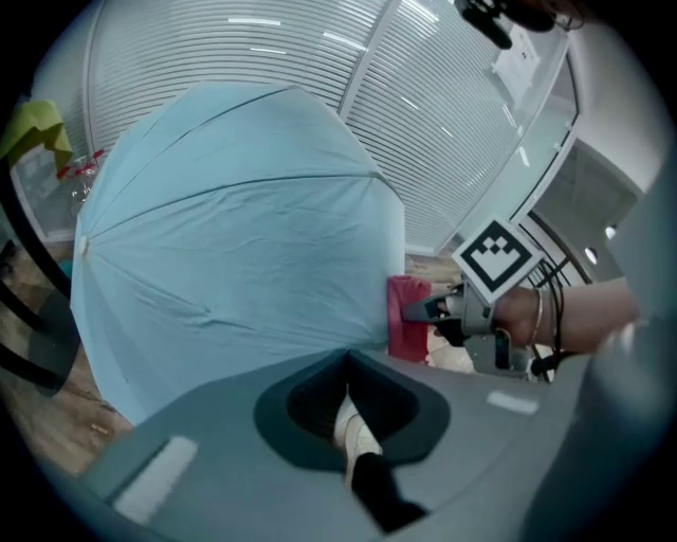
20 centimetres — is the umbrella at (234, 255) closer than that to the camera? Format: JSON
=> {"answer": true}
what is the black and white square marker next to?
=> it's next to the person's wrist, above the gripper device.
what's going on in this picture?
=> a fisheye view from a gripper shows an open light blue umbrella in a room with slatted blinds, with someone's arm and another gripper device holding something red on the right.
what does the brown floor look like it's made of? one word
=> wood
